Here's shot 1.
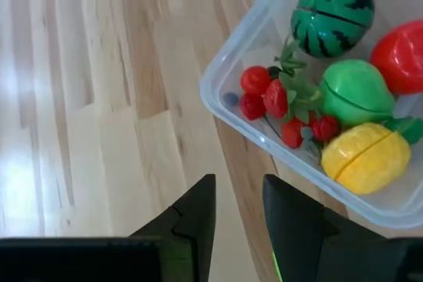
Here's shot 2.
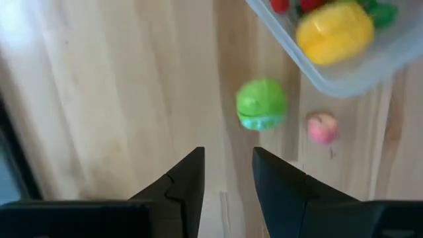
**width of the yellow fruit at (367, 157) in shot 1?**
About 2.2 inches.

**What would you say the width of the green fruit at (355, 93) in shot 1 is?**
About 1.8 inches.

